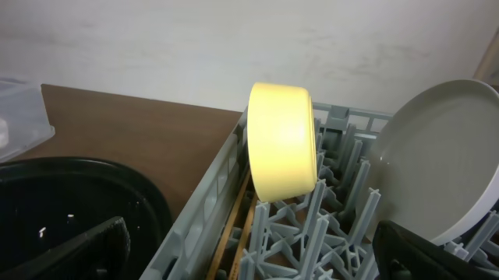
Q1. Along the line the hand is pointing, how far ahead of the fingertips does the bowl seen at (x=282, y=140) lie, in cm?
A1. 12.5 centimetres.

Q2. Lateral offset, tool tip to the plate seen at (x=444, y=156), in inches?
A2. 7.8 inches to the right.

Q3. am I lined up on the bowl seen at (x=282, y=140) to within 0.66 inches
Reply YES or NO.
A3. NO.

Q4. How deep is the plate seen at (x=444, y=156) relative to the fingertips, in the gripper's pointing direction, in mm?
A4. 151 millimetres.

